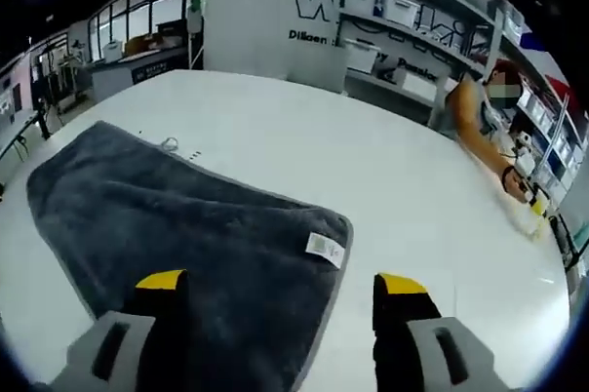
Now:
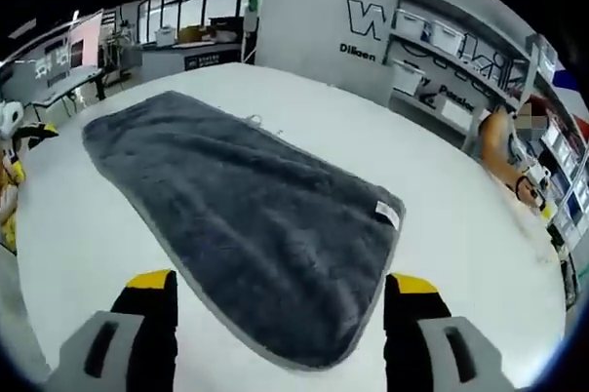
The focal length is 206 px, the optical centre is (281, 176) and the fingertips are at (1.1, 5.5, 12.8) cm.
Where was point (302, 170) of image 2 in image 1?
[206, 209]
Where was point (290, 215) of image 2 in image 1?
[193, 271]
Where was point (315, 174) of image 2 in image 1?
[223, 211]
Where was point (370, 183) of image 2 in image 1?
[303, 206]
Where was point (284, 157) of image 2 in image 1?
[190, 194]
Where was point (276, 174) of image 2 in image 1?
[181, 218]
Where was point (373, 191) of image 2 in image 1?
[305, 220]
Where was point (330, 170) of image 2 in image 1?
[246, 200]
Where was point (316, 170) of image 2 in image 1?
[224, 205]
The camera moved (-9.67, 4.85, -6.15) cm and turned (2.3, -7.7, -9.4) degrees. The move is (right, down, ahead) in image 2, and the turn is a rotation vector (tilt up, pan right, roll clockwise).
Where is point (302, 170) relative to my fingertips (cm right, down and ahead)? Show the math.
In image 1: (206, 209)
Lens distortion: small
Corrected for the turn = (206, 209) rotated by (-2.3, 7.7, 9.4) degrees = (231, 206)
Parallax in x = 231 - 302 = -71 px
Pixels from centre = 231 - 281 = -50 px
Depth = (focal length * move right - pixels from centre * move ahead) / parallax = (206 * (-9.67) - (-50) * (-6.15)) / (-71) = (-1992.02 - 307.5) / (-71) = -2299.52 / (-71) = 32.4 cm
Right of the camera = (x - centre x) * depth / focal length = (302 - 281) * 32.4 / 206 = 3.3 cm
Down from the camera = (y - centre y) * depth / focal length = (170 - 176) * 32.4 / 206 = -0.9 cm
From the fingertips = (right, down, depth) - fingertips = (3.3, -0.9, 32.4) - (1.1, 5.5, 12.8) = (2.2, -6.4, 19.6) cm
Between the fingers? no
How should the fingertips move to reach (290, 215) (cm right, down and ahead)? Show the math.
In image 1: (193, 271)
Lens distortion: too large to triangulate
Depth: about 26.3 cm
Right of the camera = (x - centre x) * depth / focal length = (290 - 281) * 26.3 / 206 = 1.1 cm
Down from the camera = (y - centre y) * depth / focal length = (215 - 176) * 26.3 / 206 = 5.0 cm
From the fingertips = (right, down, depth) - fingertips = (1.1, 5.0, 26.3) - (1.1, 5.5, 12.8) = (0.0, -0.5, 13.5) cm
Between the fingers? no
